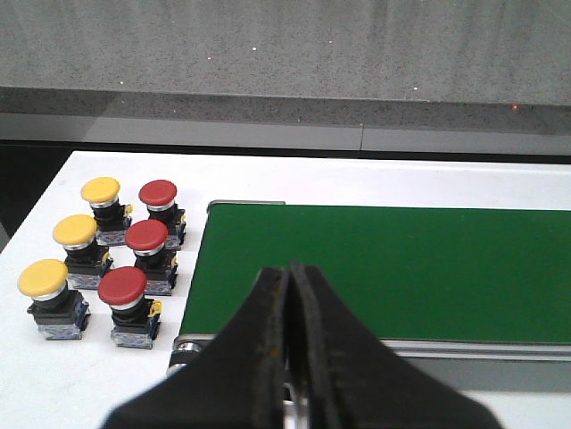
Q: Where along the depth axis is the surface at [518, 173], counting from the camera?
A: around 59.8 cm
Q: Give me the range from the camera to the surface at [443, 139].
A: around 60.6 cm
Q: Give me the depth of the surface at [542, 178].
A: around 59.1 cm
